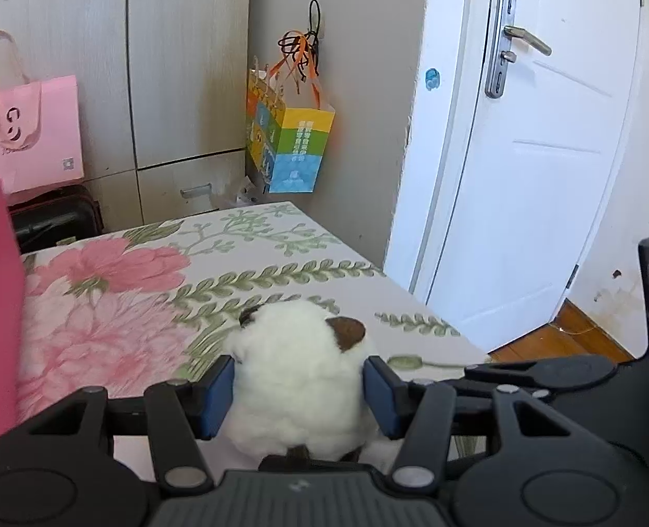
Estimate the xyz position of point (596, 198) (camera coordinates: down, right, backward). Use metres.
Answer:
(-0.219, 0.907, -1.043)

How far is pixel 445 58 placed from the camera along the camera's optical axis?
0.544m

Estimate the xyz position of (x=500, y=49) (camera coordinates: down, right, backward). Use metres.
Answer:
(-0.383, 0.320, -0.567)

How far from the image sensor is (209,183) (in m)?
1.133

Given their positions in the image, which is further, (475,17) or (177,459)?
(475,17)

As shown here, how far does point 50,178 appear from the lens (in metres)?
0.675

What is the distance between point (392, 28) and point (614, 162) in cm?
97.2

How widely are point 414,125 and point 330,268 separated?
0.339 meters

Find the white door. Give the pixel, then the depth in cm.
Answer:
(526, 162), 76.9 cm

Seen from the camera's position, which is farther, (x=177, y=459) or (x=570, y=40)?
(x=570, y=40)

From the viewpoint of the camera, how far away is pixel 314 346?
0.147 m

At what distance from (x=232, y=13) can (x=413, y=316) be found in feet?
3.228

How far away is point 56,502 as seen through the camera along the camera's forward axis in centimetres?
4.1

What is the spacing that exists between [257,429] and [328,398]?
0.098 ft

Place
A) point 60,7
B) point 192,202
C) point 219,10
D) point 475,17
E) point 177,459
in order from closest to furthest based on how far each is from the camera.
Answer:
point 177,459 < point 475,17 < point 60,7 < point 219,10 < point 192,202

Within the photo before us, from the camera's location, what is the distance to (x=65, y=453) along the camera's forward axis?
0.174ft

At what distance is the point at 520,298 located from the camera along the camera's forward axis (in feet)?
3.582

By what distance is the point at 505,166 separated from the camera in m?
0.741
